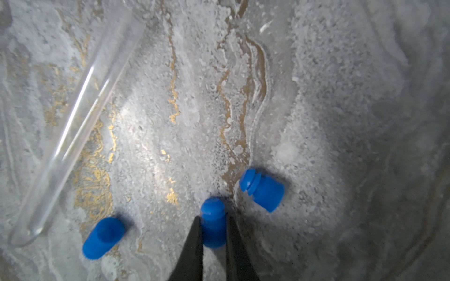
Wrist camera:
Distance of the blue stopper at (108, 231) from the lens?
3.6 inches
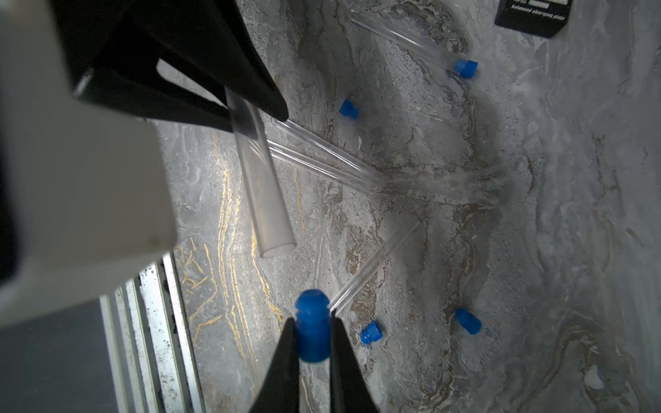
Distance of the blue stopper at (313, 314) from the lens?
3.4 inches
